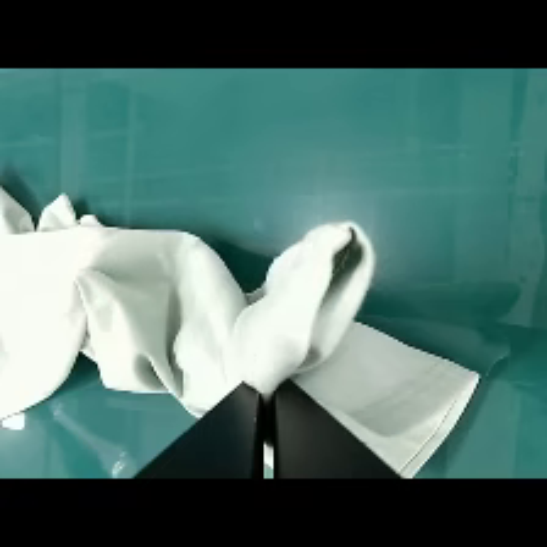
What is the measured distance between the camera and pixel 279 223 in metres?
0.39

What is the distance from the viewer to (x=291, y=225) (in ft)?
1.27

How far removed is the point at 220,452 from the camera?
113mm

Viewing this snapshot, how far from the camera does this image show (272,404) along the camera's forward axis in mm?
145

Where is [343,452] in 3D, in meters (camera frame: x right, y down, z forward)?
(0.021, 0.030, 0.112)

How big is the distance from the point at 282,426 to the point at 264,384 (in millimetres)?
23

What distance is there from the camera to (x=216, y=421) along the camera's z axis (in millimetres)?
129

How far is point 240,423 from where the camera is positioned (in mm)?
128

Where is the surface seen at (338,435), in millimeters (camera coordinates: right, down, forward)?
(22, 28, 120)

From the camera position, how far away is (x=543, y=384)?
32.2 centimetres

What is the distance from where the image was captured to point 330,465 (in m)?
0.11

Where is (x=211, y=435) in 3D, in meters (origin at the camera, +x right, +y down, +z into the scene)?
(-0.006, 0.028, 0.121)

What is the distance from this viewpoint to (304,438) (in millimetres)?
119
